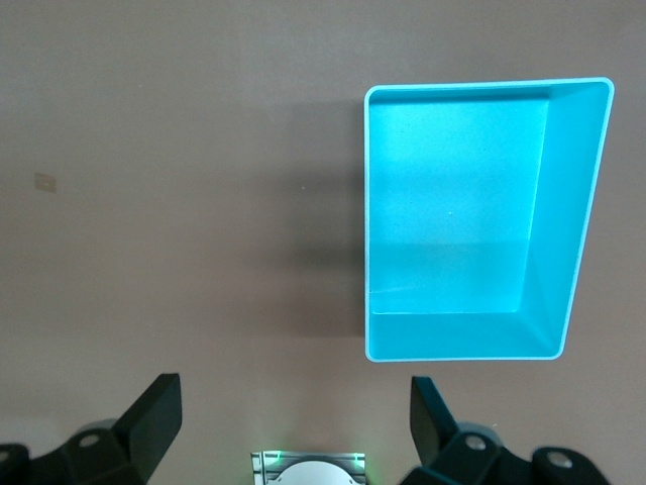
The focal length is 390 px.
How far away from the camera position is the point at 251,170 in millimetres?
511

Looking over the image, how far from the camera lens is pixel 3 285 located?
1.908 feet

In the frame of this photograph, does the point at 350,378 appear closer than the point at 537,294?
No

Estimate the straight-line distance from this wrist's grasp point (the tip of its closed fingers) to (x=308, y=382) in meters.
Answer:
0.49

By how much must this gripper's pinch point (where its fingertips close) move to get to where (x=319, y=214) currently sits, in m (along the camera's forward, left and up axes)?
(0.365, -0.003, 0.099)

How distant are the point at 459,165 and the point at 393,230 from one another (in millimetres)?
120

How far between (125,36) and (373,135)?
32.1 cm

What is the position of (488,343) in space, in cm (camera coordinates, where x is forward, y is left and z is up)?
(49.7, -20.8, -12.6)

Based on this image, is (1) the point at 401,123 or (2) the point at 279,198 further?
(2) the point at 279,198

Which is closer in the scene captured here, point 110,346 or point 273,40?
point 273,40

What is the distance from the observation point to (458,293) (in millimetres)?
558

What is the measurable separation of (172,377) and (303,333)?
0.46 m

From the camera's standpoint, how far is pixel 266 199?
0.52 metres

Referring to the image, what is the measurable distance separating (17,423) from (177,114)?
0.61 meters

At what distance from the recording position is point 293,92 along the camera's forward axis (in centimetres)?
47.7

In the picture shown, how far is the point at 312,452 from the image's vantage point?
67.1cm

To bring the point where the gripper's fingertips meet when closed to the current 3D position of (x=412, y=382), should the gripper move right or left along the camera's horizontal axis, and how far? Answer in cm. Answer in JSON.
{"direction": "right", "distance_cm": 4.5}

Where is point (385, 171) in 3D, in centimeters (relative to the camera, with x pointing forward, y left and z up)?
(50.4, -7.7, 9.4)

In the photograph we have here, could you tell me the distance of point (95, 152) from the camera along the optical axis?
51.0cm

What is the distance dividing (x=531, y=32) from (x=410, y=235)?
27.7cm

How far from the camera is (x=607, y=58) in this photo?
45.2 cm

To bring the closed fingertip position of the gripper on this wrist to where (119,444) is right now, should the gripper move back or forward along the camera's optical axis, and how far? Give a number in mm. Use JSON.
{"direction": "back", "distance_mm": 53}

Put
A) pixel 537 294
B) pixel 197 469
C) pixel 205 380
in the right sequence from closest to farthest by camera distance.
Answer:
pixel 537 294
pixel 205 380
pixel 197 469

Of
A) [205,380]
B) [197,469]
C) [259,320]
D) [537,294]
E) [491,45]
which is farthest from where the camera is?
[197,469]

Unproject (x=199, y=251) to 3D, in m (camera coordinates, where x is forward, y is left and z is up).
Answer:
(0.552, 0.178, -0.010)

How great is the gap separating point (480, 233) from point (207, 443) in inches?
22.32

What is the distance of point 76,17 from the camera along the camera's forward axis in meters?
0.46
